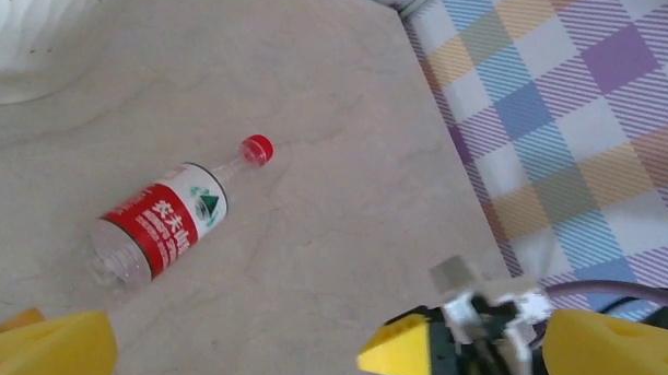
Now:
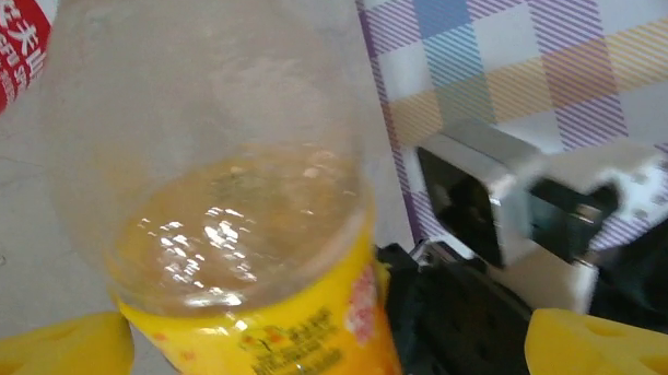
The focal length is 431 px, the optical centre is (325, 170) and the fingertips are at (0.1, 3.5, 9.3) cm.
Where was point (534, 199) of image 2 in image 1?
[471, 306]
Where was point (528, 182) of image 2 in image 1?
[467, 297]
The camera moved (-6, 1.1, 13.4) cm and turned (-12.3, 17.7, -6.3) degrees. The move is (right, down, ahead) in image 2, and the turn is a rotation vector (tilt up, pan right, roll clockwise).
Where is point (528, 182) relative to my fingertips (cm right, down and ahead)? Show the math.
Match in image 1: (467, 297)
Lens distortion: small
Corrected for the turn = (467, 297) rotated by (12.3, -17.7, 6.3) degrees = (318, 204)
Shift in x = 318 - 528 = -210 px
Pixels from centre = 318 - 325 = -7 px
Depth = (focal length * move right - pixels from centre * move ahead) / shift = (431 * (-6) - (-7) * 13.4) / (-210) = (-2586 - (-93.8)) / (-210) = -2492.2 / (-210) = 11.9 cm
Right of the camera = (x - centre x) * depth / focal length = (528 - 325) * 11.9 / 431 = 5.6 cm
Down from the camera = (y - centre y) * depth / focal length = (182 - 170) * 11.9 / 431 = 0.3 cm
Offset = (right, down, depth) - fingertips = (5.6, 0.3, 11.9) - (0.1, 3.5, 9.3) = (5.5, -3.2, 2.6) cm
Between the fingers? no
